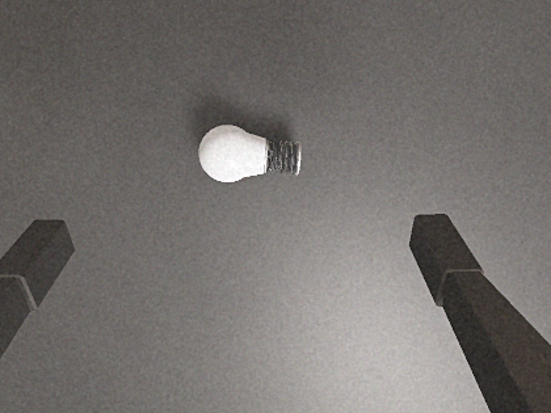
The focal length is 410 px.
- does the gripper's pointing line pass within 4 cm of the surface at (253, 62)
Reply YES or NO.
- YES
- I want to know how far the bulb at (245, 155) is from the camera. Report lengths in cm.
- 15.4 cm
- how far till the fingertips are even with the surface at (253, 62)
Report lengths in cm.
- 8.1 cm
